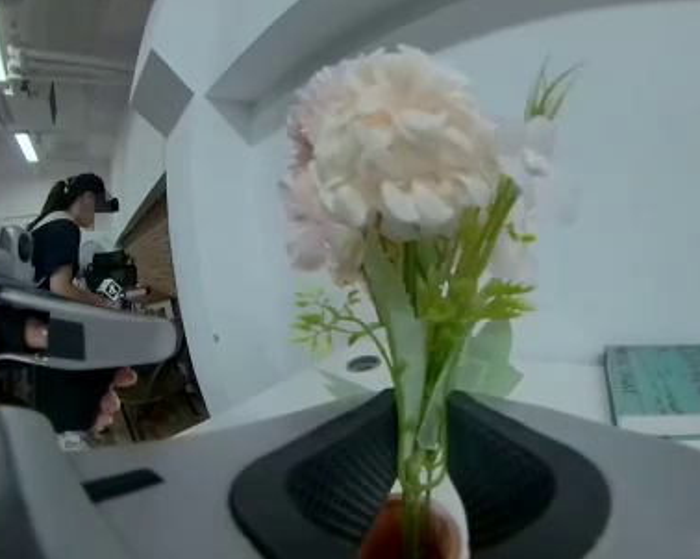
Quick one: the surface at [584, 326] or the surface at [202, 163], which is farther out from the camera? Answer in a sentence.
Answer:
When the surface at [202, 163] and the surface at [584, 326] are compared by camera distance, the farther is the surface at [202, 163].
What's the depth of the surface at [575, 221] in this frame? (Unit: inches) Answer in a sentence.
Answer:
In camera coordinates, the surface at [575, 221] has a depth of 12.4 inches.
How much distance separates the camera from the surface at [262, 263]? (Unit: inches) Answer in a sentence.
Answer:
By my estimate, the surface at [262, 263] is 36.9 inches from the camera.
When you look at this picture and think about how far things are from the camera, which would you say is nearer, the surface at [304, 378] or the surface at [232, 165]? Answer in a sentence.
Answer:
Of the surface at [304, 378] and the surface at [232, 165], the shallower in depth is the surface at [304, 378].
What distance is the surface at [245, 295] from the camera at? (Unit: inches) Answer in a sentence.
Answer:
From where the picture was taken, the surface at [245, 295] is about 35.6 inches away.
